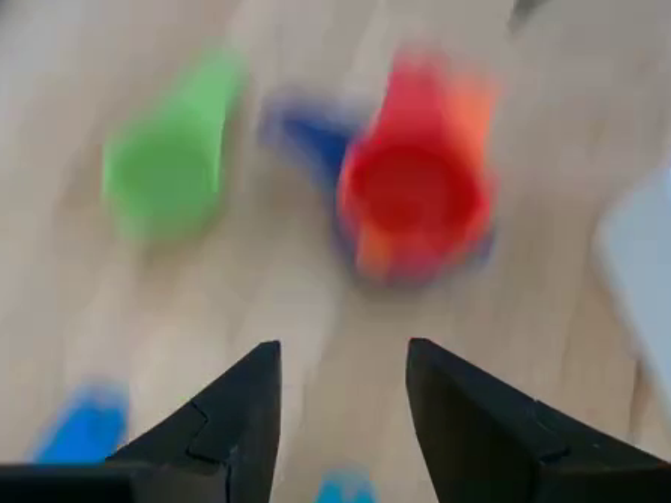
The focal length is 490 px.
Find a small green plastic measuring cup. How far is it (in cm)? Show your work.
Location: (162, 155)
Endpoints: (121, 132), (221, 151)
Span in pixels = √((221 − 121)² + (151 − 132)²) = 102 px
Physical span ≈ 6.0 cm
Distance from the camera = focal length × physical span / span in pixels = 490 × 6.0 / 102 = 28.8 cm
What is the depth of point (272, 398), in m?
0.09
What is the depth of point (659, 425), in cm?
28.5
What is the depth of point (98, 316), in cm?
27.6
